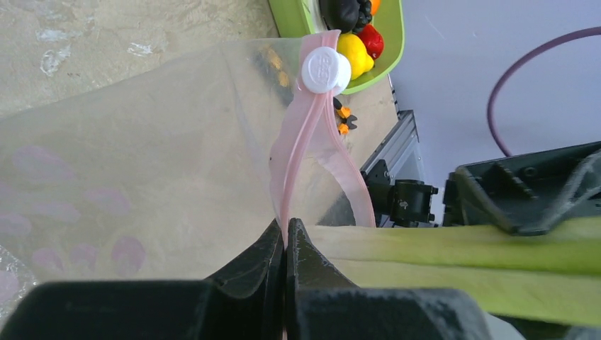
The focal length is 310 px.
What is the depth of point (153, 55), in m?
0.323
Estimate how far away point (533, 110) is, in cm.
63.2
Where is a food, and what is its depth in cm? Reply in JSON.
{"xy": [372, 39], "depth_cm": 54.1}
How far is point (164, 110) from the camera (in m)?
0.336
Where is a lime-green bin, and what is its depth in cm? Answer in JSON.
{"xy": [299, 21], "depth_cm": 38.8}
